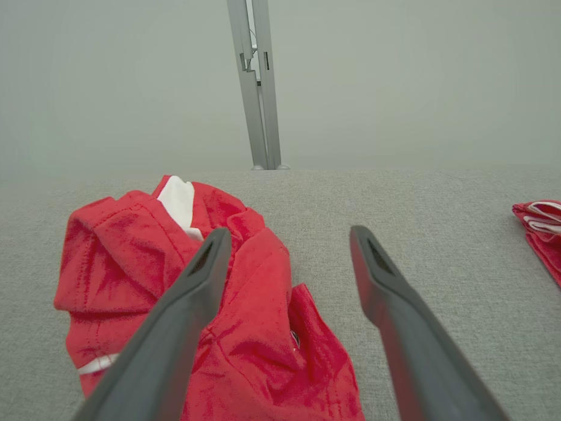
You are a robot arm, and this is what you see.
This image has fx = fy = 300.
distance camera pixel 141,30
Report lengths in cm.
Its depth is about 64.2 centimetres.

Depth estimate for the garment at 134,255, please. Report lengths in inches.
Somewhere near 6.9 inches.

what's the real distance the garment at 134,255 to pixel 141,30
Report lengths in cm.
It comes to 66.2 centimetres.

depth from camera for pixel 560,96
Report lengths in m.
Maybe 0.608 metres.

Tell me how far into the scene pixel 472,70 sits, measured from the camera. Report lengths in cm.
60.6 centimetres from the camera.

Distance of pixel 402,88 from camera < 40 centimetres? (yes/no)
no

